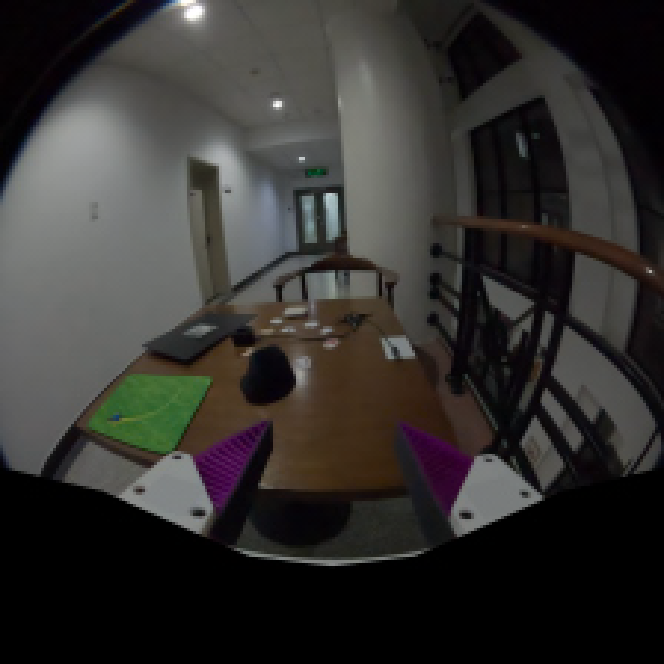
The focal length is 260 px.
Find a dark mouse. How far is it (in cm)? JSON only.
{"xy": [271, 377], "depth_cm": 41.6}
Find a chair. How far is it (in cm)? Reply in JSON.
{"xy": [345, 265], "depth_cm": 148.3}
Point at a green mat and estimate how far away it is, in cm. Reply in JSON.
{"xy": [146, 410], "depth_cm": 36.9}
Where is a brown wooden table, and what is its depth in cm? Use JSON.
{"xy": [333, 416], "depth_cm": 37.3}
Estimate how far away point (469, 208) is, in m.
4.934
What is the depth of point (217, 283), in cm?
372.9
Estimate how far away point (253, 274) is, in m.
4.763
